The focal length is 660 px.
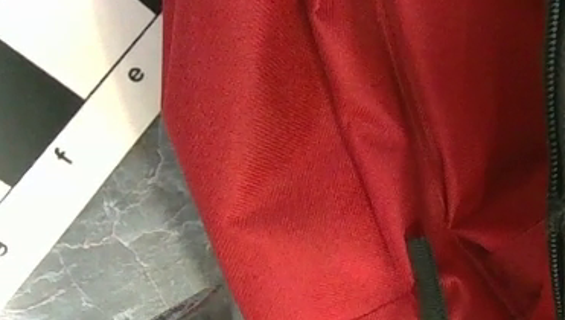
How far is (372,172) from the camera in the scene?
0.716 feet

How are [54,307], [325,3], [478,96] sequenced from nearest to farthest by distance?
[325,3]
[478,96]
[54,307]

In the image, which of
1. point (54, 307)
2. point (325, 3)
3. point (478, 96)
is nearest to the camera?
point (325, 3)

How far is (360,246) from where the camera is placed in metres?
0.225

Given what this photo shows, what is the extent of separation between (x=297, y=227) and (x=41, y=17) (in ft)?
0.341

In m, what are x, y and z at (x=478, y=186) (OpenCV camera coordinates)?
(0.071, 0.009, 0.232)

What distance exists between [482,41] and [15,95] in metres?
0.151

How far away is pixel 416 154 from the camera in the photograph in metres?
0.222

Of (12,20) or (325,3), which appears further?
(12,20)

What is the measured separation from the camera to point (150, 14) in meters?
0.243

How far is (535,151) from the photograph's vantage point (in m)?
0.231

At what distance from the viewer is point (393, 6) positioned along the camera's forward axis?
20.3cm

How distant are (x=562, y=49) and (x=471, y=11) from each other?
0.185 ft

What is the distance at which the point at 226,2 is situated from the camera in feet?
0.619

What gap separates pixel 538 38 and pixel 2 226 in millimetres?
191

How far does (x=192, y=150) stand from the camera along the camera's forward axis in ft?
0.675

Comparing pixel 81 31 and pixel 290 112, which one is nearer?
pixel 290 112

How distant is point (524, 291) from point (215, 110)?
0.121 m

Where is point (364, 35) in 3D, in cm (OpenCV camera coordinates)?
(2.6, -3.8, 20.5)

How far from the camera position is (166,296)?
262 millimetres

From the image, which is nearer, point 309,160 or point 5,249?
point 309,160

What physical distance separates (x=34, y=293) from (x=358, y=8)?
5.81 inches

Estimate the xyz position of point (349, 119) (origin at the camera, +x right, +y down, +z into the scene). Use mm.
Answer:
(22, -13, 213)
